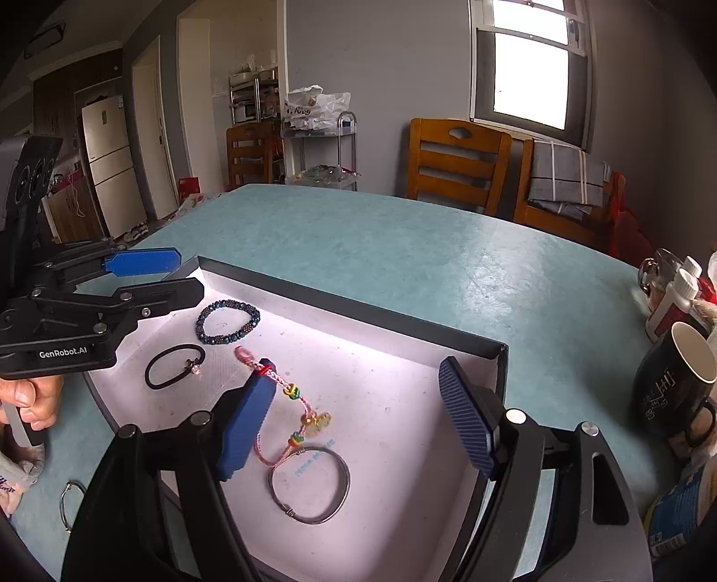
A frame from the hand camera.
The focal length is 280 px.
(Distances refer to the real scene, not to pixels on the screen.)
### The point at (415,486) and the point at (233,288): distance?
22.8 cm

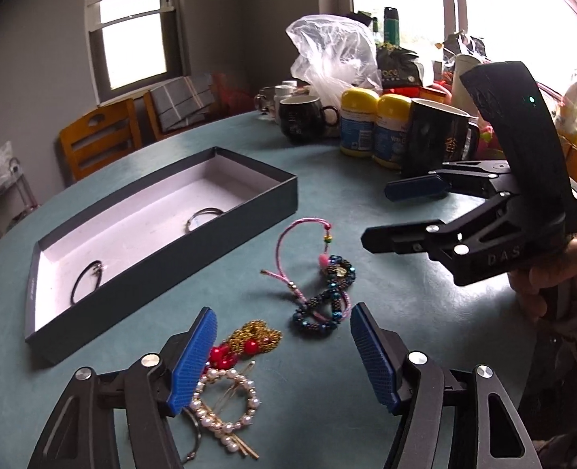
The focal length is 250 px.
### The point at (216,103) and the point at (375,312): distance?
126.2 cm

